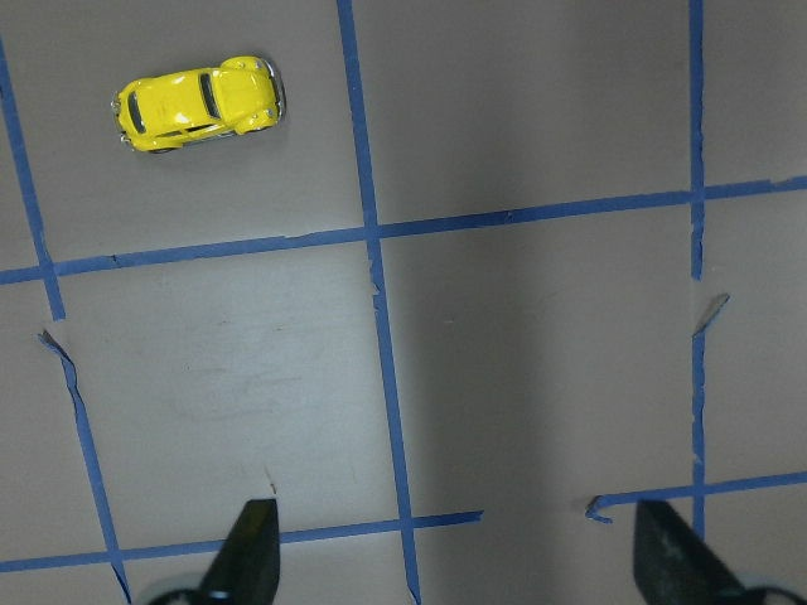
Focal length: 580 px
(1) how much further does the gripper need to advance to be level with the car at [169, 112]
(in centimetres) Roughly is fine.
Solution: About 24 centimetres
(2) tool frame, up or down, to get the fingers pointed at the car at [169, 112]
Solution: Up
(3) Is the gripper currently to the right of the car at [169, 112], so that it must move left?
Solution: Yep
